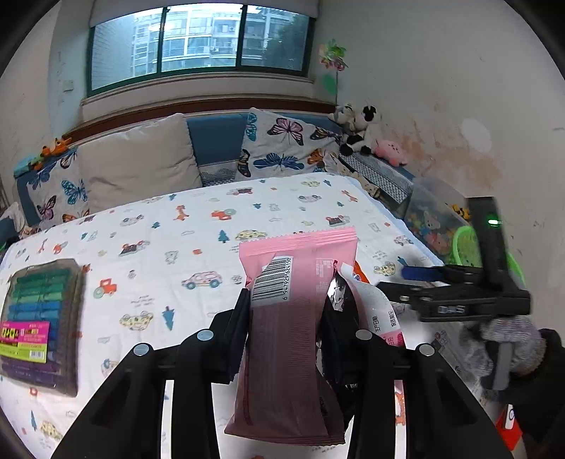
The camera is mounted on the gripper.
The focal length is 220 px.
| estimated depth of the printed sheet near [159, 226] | 14 in. |
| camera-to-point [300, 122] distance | 43 in. |
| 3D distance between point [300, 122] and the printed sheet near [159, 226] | 40 in. |
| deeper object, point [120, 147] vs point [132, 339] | Point [120, 147]. |
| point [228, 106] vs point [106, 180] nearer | Point [106, 180]. |
